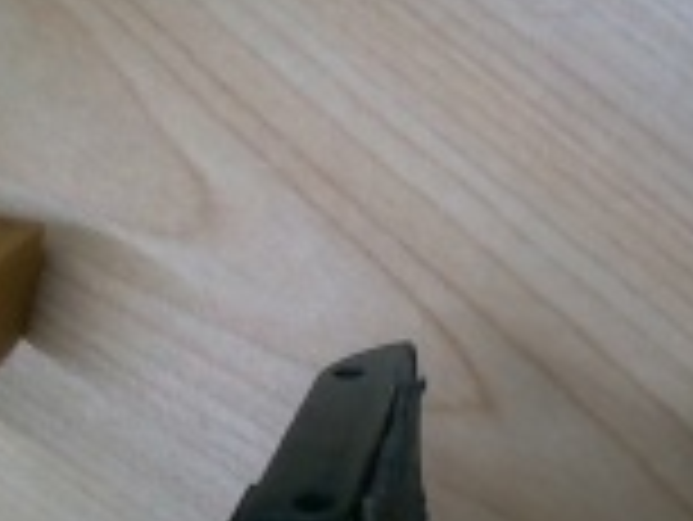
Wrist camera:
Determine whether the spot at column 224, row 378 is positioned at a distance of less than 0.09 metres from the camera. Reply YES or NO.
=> NO
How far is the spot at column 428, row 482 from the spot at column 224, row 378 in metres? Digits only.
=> 0.028
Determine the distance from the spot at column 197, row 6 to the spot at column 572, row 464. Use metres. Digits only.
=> 0.070
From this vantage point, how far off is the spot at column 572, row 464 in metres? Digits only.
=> 0.114
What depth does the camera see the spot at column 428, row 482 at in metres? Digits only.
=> 0.118
